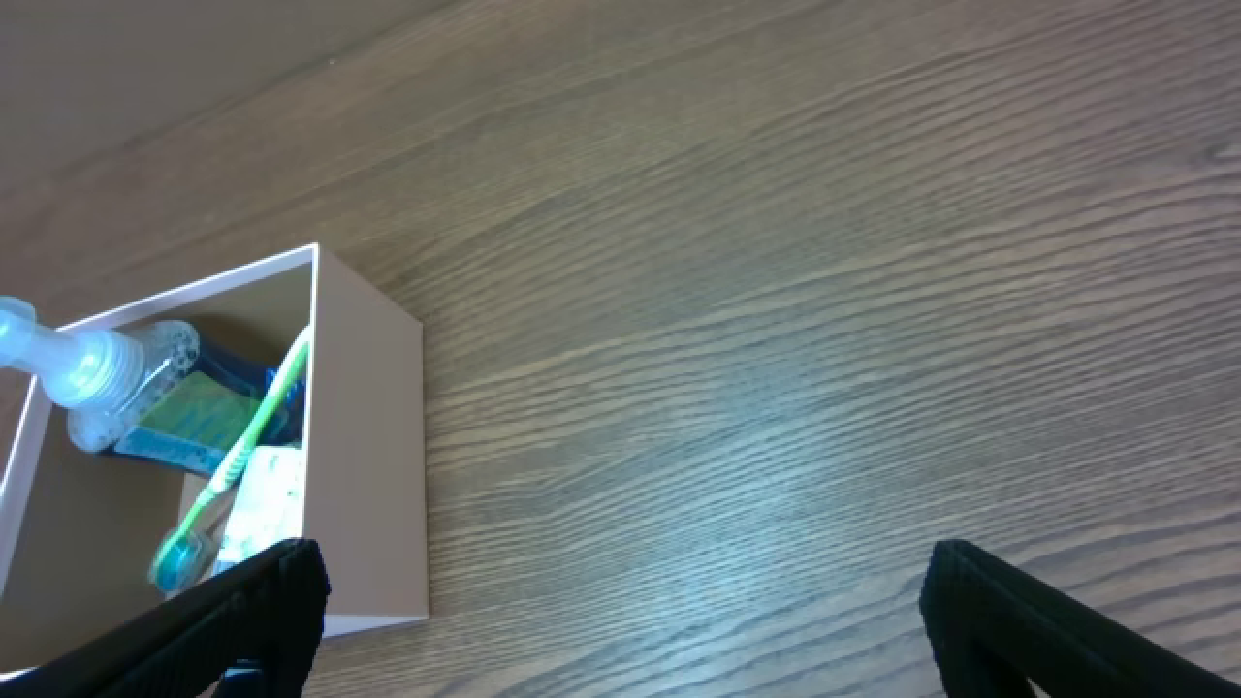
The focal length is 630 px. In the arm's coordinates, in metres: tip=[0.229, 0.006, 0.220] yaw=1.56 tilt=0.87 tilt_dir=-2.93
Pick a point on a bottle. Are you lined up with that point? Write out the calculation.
Bottle: pixel (158, 394)
Spot straight below the gripper: (738, 607)
Gap right in the picture ≈ -0.286 m
Gap up in the picture ≈ 0.099 m
Picture right, in the arm's axes = (cos(yaw), sin(yaw)) = (cos(1.56), sin(1.56)) = (0.011, 1.000)
Picture up, in the arm's axes = (-sin(yaw), cos(yaw)) = (-1.000, 0.011)
Move = gap right × picture right + gap up × picture up = -0.286 × (0.011, 1.000) + 0.099 × (-1.000, 0.011) = (-0.102, -0.285) m
Goal = tip + move = (0.229, 0.006) + (-0.102, -0.285) = (0.127, -0.279) m
Length of the move = √((-0.102)² + (-0.285)²) = 0.303 m
Lined up (within 0.02 m)? 0.303 ≥ 0.02, so no
